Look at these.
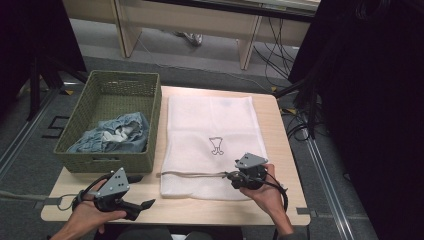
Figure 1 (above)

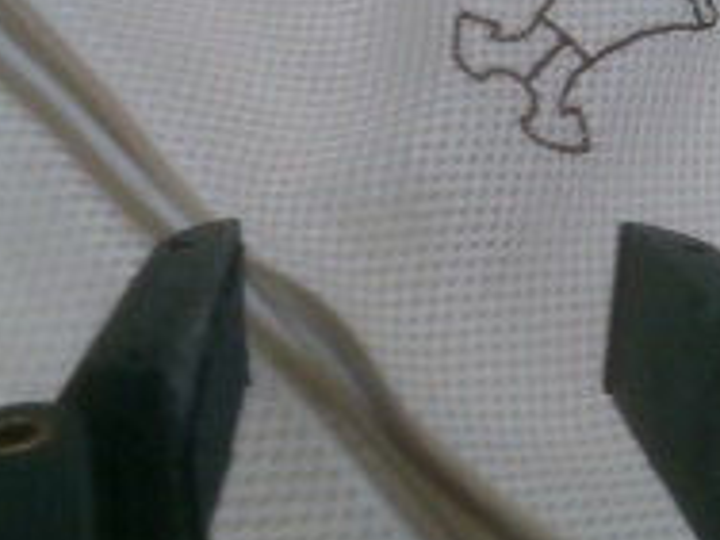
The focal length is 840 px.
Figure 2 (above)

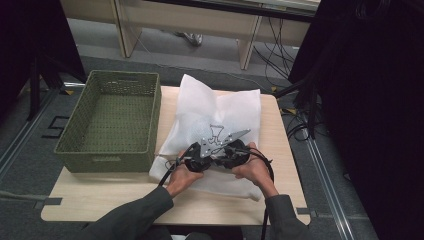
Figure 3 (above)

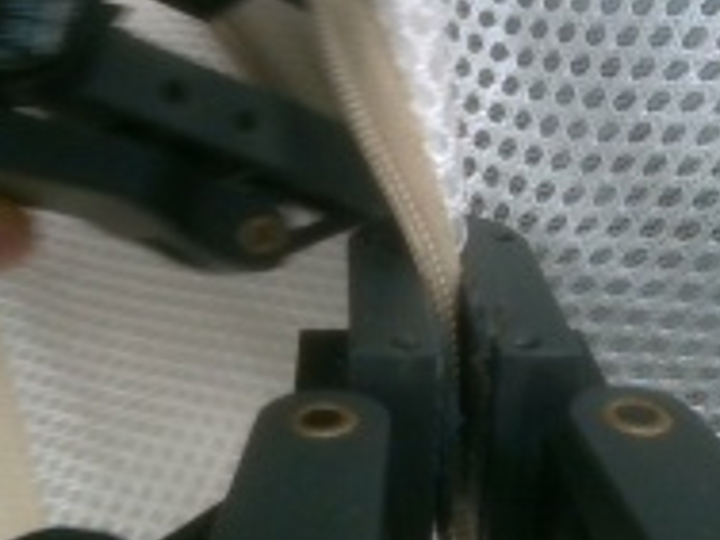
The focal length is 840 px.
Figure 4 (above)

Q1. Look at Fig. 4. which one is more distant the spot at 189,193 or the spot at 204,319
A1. It's the spot at 204,319.

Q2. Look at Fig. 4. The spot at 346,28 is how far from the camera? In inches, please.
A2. Looks like 3.5 inches.

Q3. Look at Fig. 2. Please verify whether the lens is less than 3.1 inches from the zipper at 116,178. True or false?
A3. false

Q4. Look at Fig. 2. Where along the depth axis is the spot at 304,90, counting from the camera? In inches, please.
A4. The camera is 7.9 inches from the spot at 304,90.

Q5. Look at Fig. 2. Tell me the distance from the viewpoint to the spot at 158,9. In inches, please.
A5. About 7.9 inches from the camera.

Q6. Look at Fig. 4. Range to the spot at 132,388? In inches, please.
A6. Looks like 6.8 inches.

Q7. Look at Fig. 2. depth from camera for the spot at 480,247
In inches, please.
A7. Approximately 7.7 inches.

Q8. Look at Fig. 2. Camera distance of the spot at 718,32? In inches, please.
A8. Looks like 9.0 inches.

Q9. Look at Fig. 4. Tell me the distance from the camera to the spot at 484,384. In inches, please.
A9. Depth: 3.1 inches.

